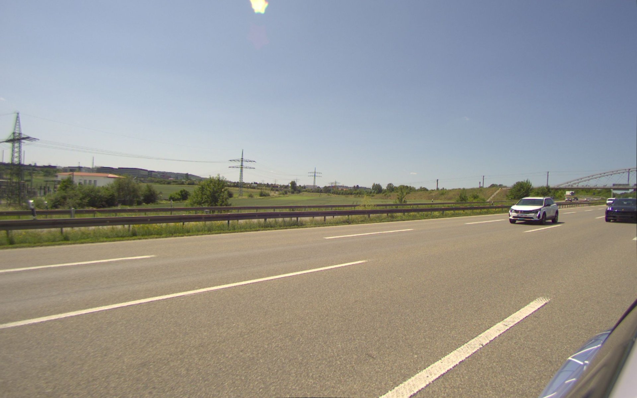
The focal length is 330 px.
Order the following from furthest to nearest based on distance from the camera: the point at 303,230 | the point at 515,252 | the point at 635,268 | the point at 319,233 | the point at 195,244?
1. the point at 303,230
2. the point at 319,233
3. the point at 195,244
4. the point at 515,252
5. the point at 635,268

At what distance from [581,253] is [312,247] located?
724cm

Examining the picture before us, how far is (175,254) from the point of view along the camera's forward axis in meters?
8.54

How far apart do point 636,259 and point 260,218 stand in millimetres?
13685

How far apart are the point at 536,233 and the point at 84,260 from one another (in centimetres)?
1622

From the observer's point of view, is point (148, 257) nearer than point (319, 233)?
Yes

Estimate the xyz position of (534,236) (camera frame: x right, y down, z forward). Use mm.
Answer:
(8502, 1548, 12696)

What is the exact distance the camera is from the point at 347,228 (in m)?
16.3

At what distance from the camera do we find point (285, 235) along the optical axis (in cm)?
1281

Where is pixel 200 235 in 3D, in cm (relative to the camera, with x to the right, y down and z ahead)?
(-436, 151, 1263)

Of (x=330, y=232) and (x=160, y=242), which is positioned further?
(x=330, y=232)

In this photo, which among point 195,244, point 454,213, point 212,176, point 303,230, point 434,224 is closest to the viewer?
point 195,244

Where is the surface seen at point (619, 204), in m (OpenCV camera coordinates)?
(20.54, 0.62, 22.14)

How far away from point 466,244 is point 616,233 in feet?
28.5

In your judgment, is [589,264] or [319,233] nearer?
[589,264]

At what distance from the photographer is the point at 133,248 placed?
9.58m

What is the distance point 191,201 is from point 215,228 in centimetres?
2017

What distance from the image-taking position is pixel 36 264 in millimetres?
7249

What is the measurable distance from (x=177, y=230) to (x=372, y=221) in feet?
37.7

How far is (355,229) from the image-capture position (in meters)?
15.8

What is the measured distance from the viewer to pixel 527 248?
9.72 m

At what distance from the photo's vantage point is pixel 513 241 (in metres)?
11.6

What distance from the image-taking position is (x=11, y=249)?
9313 mm
